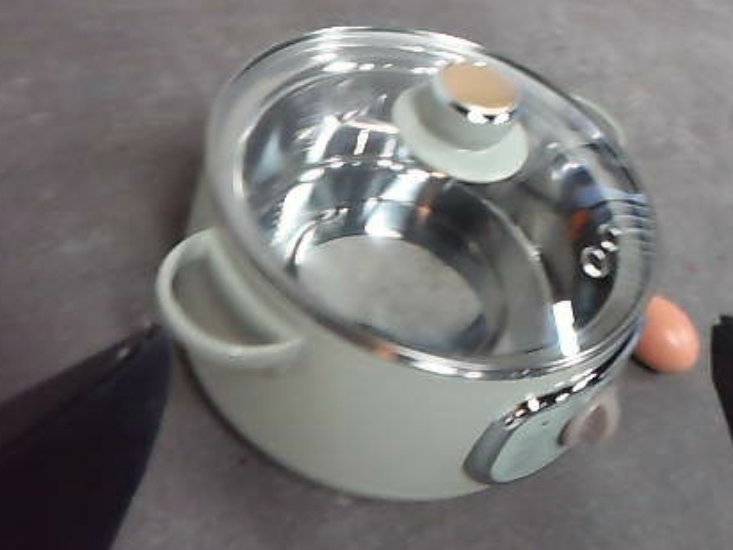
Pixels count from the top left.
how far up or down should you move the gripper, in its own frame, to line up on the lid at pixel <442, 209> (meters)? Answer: For the arm to point straight at the lid at pixel <442, 209>, its up/down shift in the end effector's frame is 0.131 m down.
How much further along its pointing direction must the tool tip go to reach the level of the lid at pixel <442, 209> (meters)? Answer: Roughly 0.382 m ahead of the tips.
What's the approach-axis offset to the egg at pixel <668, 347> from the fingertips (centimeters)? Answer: 34.6 cm more.
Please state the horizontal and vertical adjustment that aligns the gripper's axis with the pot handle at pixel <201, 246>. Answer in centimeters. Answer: Go 10.7 cm to the left and 8.0 cm down.
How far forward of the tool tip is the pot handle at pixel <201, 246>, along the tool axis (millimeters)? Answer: 213 mm more.
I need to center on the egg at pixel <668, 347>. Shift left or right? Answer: I'm going with right.
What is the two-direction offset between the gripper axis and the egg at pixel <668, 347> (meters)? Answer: In the gripper's frame, pointing the fingers straight at the egg at pixel <668, 347> calls for a shift of 0.149 m to the right and 0.216 m down.
